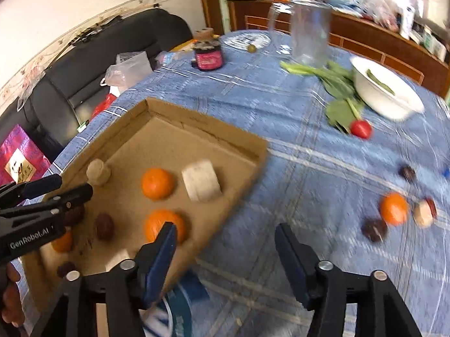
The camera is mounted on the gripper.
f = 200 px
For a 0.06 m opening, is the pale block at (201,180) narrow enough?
Yes.
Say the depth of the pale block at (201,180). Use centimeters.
17 cm.
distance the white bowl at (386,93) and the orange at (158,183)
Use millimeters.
319 mm.
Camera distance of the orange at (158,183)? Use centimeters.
19 cm.
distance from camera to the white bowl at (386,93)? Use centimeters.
19 cm.
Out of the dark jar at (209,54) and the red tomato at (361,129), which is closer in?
The red tomato.
